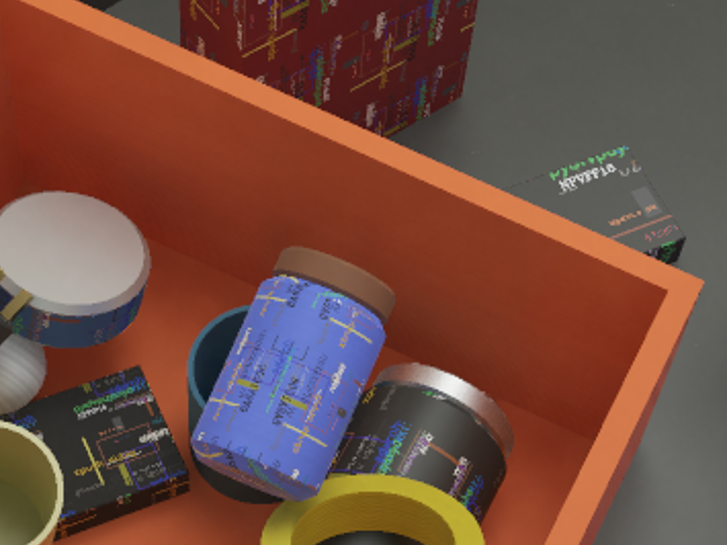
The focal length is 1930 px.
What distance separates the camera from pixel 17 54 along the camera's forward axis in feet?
3.419

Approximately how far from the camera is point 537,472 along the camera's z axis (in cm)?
106.2

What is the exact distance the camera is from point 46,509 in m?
0.981

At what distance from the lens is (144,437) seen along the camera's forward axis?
1.033m

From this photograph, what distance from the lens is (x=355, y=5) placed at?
3.435 ft

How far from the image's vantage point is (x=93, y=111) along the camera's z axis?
105.1 cm
